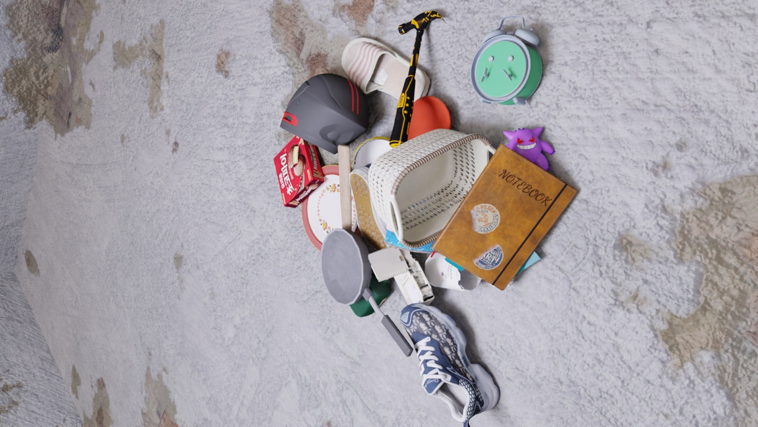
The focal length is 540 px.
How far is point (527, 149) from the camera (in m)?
0.98
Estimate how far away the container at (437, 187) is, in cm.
104.4
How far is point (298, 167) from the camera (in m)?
1.40
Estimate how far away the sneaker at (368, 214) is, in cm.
120.3
